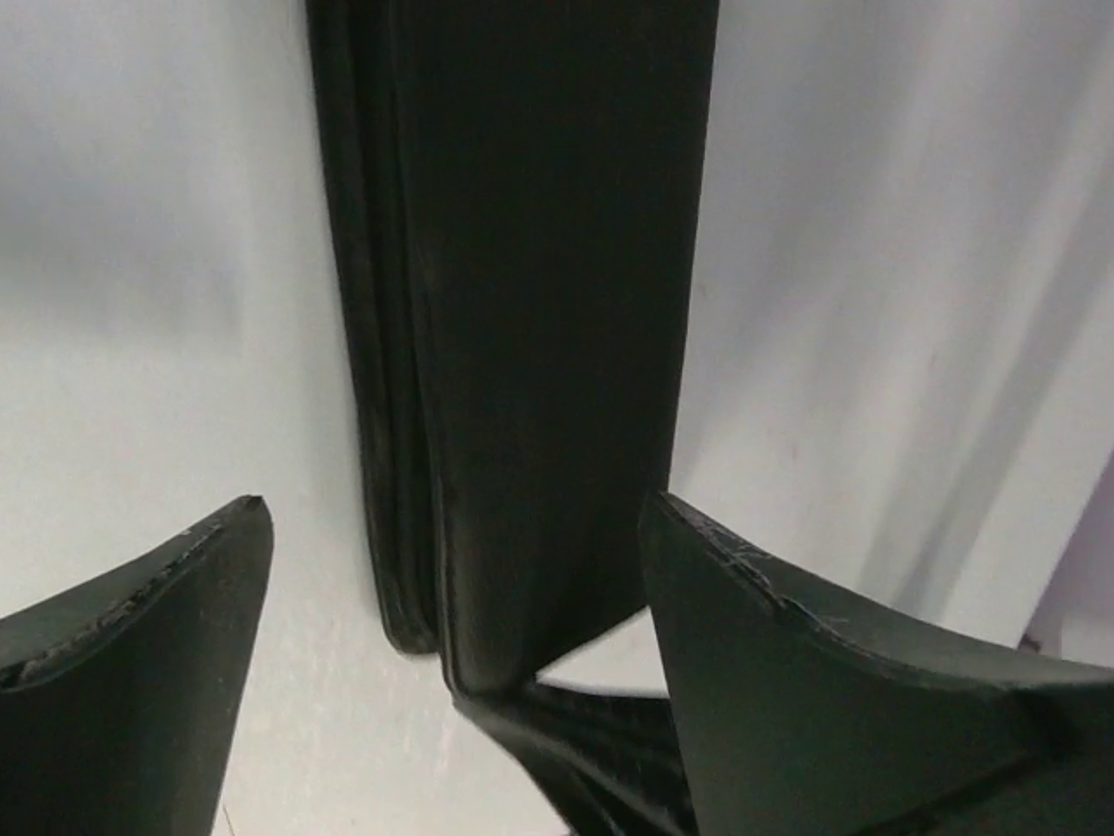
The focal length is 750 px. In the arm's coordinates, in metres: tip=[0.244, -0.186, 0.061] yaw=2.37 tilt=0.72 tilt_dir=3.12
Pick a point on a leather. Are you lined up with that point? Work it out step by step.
Leather: pixel (514, 112)
Going straight down, the gripper lands at: (341, 426)
Error right in the image ≈ 0.044 m
Error up in the image ≈ 0.074 m
Image right, in the arm's axes = (cos(yaw), sin(yaw)) = (cos(2.37), sin(2.37)) = (-0.717, 0.697)
Image up, in the arm's axes = (-sin(yaw), cos(yaw)) = (-0.697, -0.717)
Move = error right · image right + error up · image up = 0.044 · (-0.717, 0.697) + 0.074 · (-0.697, -0.717) = (-0.083, -0.022) m
New position = tip + move = (0.244, -0.186) + (-0.083, -0.022) = (0.161, -0.208) m
Length of the move = √((-0.083)² + (-0.022)²) = 0.086 m
Lined up (within 0.02 m)? 0.086 ≥ 0.02, so no
